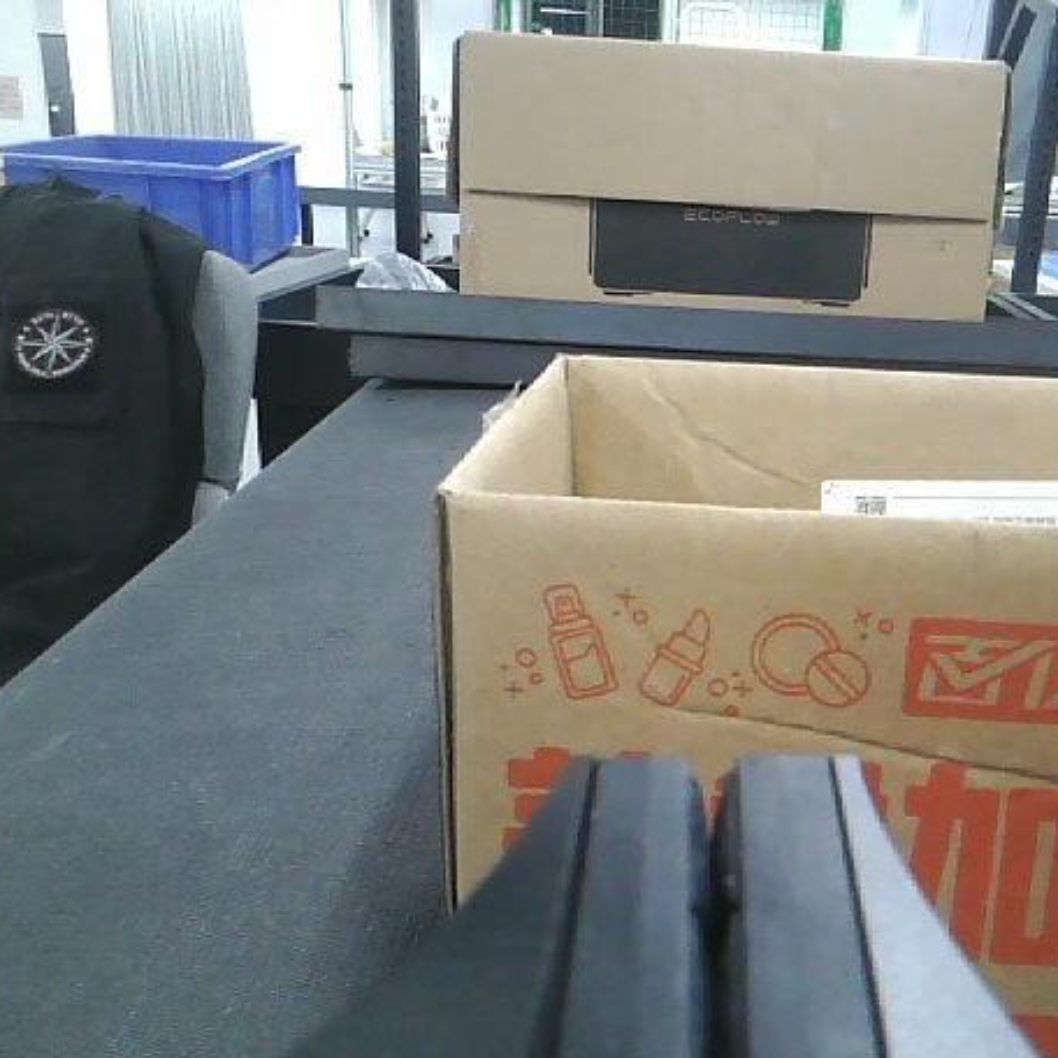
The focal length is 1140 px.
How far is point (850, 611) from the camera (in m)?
0.24
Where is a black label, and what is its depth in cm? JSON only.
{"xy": [732, 256], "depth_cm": 101.3}
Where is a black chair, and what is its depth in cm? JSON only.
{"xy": [80, 395], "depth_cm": 108.8}
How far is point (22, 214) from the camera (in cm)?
109.5
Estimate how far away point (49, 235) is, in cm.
108.9
